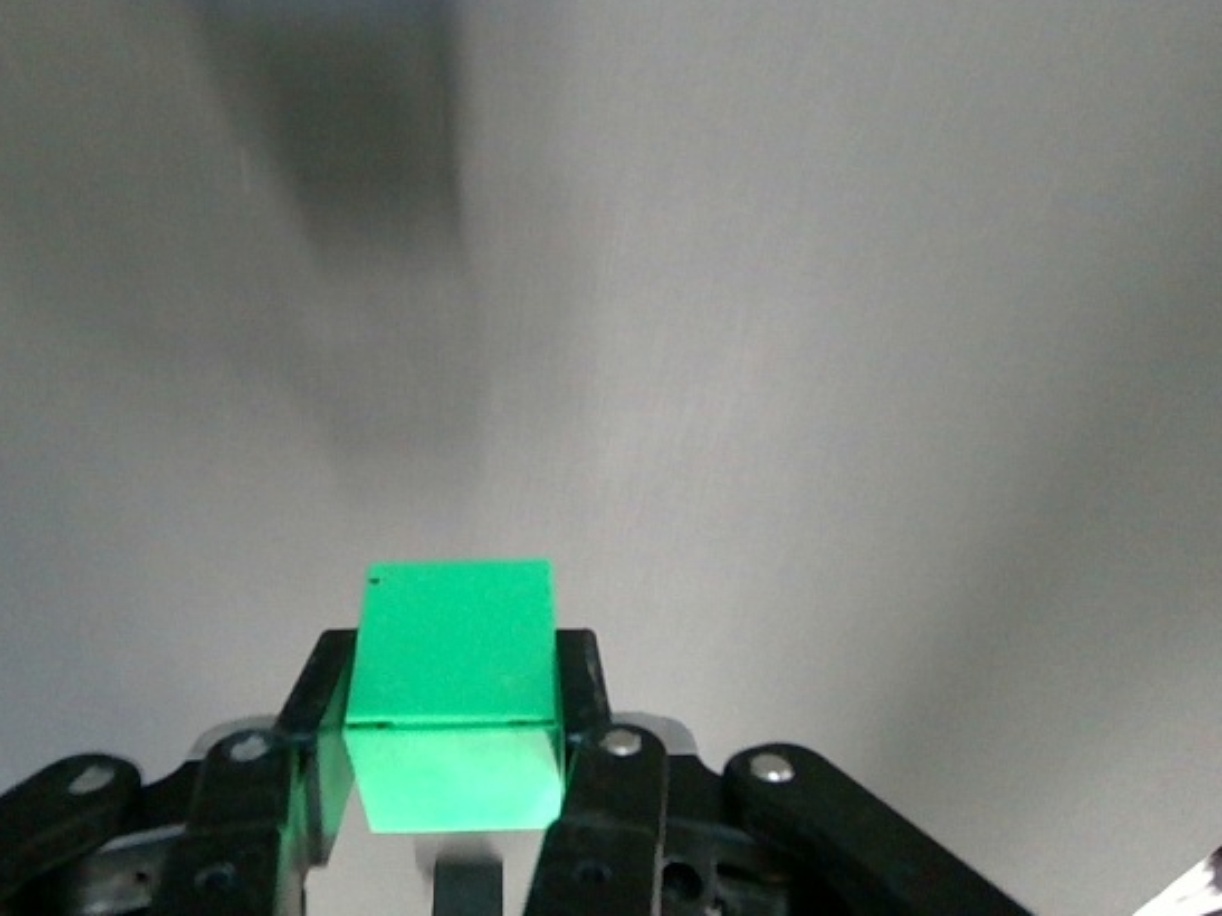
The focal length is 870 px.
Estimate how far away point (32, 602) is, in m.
0.296
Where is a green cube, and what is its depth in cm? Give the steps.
Pixel: (450, 727)
Opposite edges: (445, 563), (456, 829)
Apparent size = sqrt((456 - 445)^2 + (829 - 563)^2) = 266 px
Actual size: about 4.4 cm
Depth = focal length * actual size / apparent size = 870 * 4.4 / 266 = 14.4 cm
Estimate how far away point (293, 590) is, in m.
0.293
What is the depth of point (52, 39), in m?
0.176
